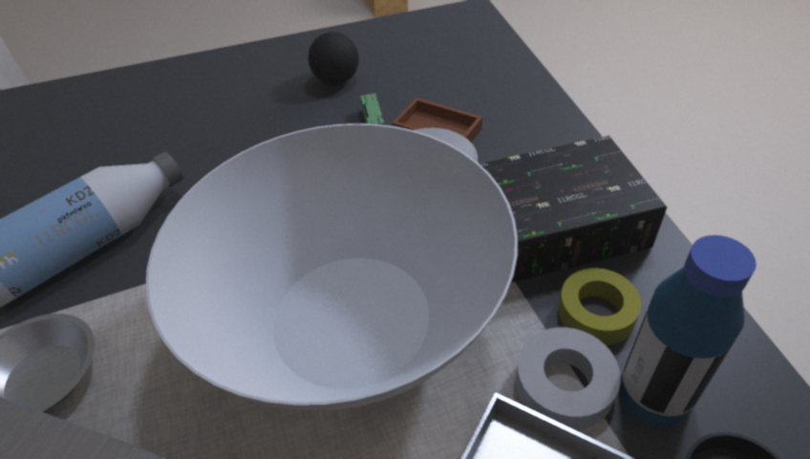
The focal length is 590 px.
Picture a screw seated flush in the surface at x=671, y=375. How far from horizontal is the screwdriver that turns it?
0 degrees.

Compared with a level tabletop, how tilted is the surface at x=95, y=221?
70 degrees.

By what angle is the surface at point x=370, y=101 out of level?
0 degrees.

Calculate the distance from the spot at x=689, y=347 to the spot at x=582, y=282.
0.13 metres.

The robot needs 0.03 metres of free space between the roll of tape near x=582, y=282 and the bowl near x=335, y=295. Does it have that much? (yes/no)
Yes.

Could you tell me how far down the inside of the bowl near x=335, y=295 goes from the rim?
0.09 metres.

